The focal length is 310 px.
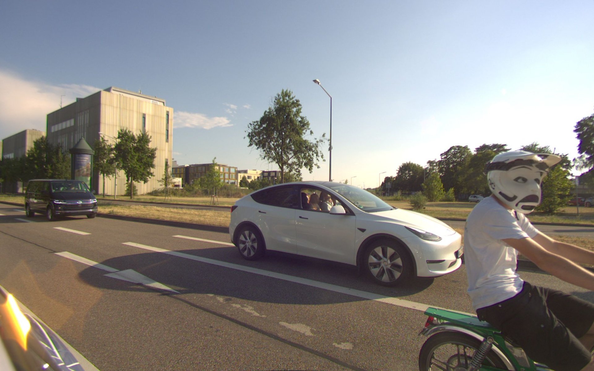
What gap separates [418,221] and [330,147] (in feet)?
78.4

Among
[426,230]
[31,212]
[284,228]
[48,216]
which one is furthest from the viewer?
[31,212]

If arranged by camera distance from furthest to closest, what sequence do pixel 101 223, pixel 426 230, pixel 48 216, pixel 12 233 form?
1. pixel 48 216
2. pixel 101 223
3. pixel 12 233
4. pixel 426 230

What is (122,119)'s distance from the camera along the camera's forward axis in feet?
243

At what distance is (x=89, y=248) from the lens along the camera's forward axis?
782cm

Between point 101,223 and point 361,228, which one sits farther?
point 101,223

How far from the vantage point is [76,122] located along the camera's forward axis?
259 feet

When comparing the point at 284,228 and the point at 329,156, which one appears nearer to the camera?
the point at 284,228

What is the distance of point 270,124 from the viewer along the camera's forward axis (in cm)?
2759

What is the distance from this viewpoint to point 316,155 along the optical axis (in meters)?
27.2

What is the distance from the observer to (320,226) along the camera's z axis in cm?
526

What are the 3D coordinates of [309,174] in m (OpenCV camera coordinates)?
(1.56, -0.89, 27.51)

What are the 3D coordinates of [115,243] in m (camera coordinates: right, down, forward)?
(-4.91, 1.58, 8.56)

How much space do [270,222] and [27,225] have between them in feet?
42.7

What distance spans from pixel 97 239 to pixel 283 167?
67.9 feet

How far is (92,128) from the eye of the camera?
72899 mm

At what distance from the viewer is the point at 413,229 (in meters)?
4.44

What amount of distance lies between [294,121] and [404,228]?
23.1m

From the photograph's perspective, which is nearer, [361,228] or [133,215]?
[361,228]

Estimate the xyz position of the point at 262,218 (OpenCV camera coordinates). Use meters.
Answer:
(-0.58, 0.64, 6.09)

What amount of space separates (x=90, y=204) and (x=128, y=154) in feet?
108

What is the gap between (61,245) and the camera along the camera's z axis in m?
8.18

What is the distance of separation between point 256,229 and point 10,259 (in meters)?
5.41
